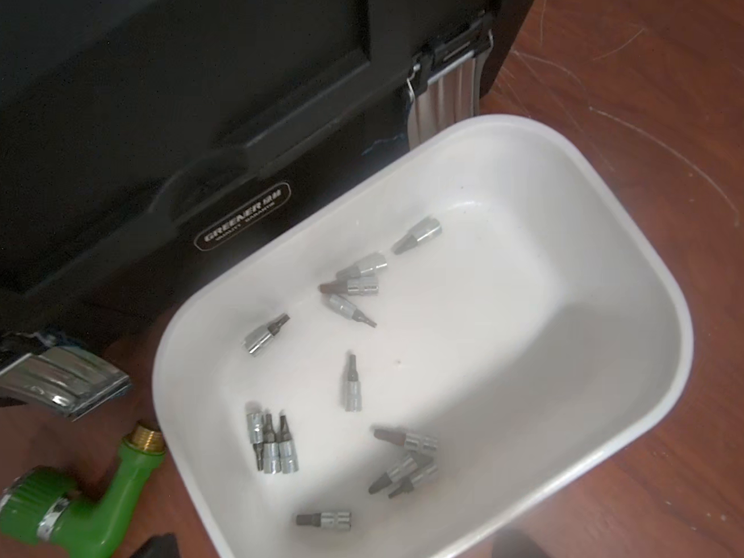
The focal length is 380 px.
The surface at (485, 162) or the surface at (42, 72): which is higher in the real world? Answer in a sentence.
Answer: Of the surface at (485, 162) and the surface at (42, 72), the surface at (42, 72) is higher.
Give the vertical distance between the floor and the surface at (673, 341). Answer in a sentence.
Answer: Relative to the floor, the height of the surface at (673, 341) is 6.4 centimeters.
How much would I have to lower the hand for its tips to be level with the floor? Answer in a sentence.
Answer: The fingertips are 15.5 centimeters off the floor.
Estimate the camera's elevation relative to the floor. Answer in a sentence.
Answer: The camera is 25.5 centimeters above the floor.
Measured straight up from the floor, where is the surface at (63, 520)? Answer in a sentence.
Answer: Measured up from the floor, the surface at (63, 520) is at 2.7 centimeters.
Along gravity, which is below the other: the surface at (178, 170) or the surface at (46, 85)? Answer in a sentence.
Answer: The one that's lower is the surface at (178, 170).
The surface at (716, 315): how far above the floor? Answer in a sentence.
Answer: Relative to the floor, the height of the surface at (716, 315) is 0.0 centimeters.
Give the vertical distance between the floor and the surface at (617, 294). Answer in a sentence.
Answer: Measured up from the floor, the surface at (617, 294) is at 2.7 centimeters.
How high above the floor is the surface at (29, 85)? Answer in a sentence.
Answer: Measured up from the floor, the surface at (29, 85) is at 16.9 centimeters.
